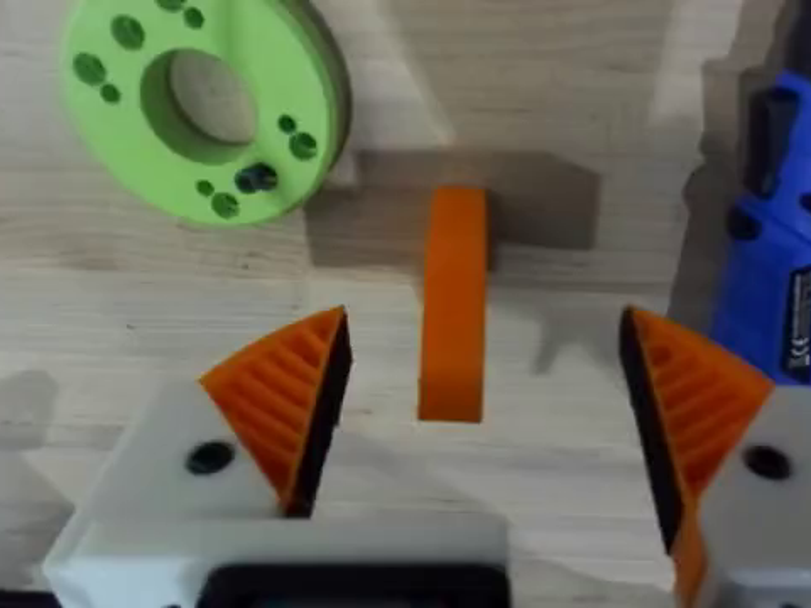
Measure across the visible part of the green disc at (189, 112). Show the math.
Actual size ≈ 9.0 cm
Edge pixels: (71, 112), (347, 112)
Apparent size = 347 - 71 = 276 px
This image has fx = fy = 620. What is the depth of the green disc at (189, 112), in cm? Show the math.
Depth = focal length · actual size / apparent size = 620 · 9.0 / 276 = 20.2 cm
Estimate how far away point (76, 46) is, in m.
0.192
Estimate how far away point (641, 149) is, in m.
0.228
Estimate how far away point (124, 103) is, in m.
0.201
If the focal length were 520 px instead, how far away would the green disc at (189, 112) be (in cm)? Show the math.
Depth = focal length · actual size / apparent size = 520 · 9.0 / 276 = 17.0 cm
